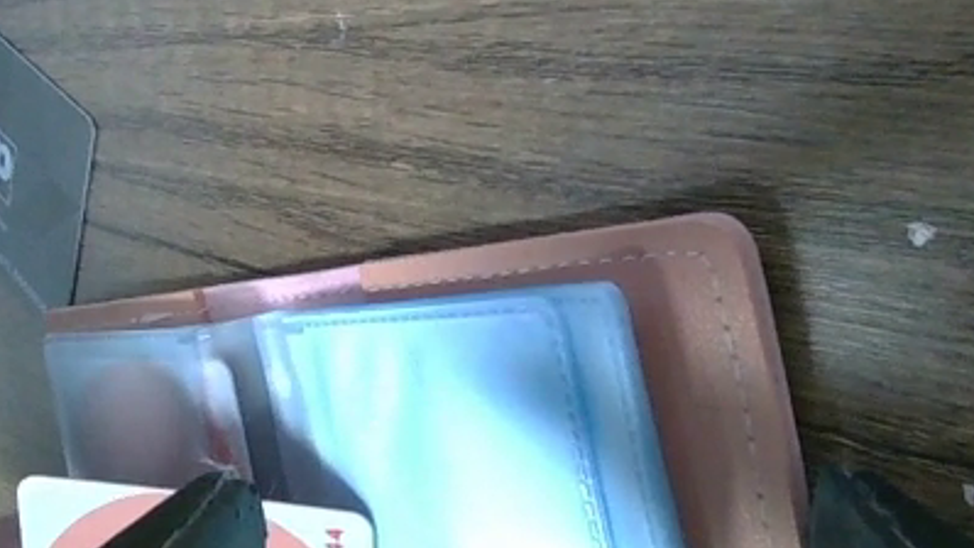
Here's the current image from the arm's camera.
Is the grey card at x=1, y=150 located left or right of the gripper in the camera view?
left
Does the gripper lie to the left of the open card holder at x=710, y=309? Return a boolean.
true
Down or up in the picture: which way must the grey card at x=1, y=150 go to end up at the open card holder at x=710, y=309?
down
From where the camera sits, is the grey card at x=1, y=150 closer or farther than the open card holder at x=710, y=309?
farther
